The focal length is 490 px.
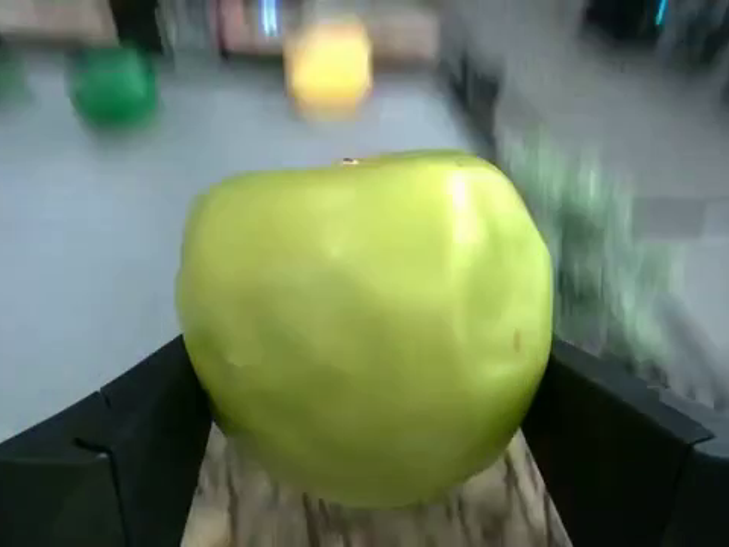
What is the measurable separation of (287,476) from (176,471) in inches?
0.78

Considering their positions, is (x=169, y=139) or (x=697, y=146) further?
(x=697, y=146)

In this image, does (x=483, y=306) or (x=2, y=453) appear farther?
(x=483, y=306)

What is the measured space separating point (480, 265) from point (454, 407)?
0.02 metres

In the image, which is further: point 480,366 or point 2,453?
point 480,366

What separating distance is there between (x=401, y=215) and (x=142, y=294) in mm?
302

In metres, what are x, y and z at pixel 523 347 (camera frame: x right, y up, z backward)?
(0.026, -0.012, -0.085)

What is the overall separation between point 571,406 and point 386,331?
3.9 cm

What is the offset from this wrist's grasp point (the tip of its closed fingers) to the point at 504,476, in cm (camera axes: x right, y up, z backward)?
(7.6, -9.7, -17.5)

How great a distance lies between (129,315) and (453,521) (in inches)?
9.26

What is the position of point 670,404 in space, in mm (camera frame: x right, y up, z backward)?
(45, -19, -76)

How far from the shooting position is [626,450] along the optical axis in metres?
0.08

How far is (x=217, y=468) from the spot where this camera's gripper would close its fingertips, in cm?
13.3

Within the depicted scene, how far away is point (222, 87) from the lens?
520mm

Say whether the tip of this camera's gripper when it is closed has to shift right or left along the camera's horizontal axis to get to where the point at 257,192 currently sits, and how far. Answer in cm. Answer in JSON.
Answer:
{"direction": "left", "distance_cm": 2.0}

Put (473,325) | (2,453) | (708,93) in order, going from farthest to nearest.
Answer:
1. (708,93)
2. (473,325)
3. (2,453)

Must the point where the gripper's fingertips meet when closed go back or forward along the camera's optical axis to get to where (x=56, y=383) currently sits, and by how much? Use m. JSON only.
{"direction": "forward", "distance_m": 0.171}

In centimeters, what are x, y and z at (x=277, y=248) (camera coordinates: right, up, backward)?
(-1.3, 0.4, -7.4)

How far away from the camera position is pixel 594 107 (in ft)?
8.10

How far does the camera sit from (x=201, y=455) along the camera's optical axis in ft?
0.29

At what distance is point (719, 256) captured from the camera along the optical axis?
184.7 cm

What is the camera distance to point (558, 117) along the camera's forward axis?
2342 mm

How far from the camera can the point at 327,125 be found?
50.5 cm

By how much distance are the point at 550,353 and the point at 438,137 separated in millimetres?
459

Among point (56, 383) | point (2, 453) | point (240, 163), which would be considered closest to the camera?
point (2, 453)

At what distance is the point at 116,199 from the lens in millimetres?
386

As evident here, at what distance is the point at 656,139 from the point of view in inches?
92.81
